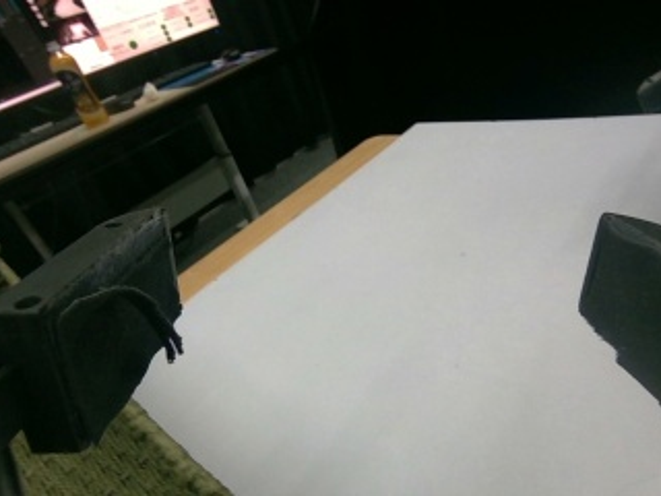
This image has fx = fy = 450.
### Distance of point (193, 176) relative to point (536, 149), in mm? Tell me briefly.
Straight-line distance, point (536, 149) to point (193, 176): 1535 mm.

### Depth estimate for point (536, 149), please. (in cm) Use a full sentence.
The depth of point (536, 149) is 50.8 cm.

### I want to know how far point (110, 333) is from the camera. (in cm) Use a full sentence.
Relative to the camera, point (110, 333) sits at a depth of 7.4 cm.

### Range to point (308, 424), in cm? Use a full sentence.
Point (308, 424) sits 28.6 cm from the camera.

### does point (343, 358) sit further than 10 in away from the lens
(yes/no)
Yes

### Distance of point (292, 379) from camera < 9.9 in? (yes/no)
No

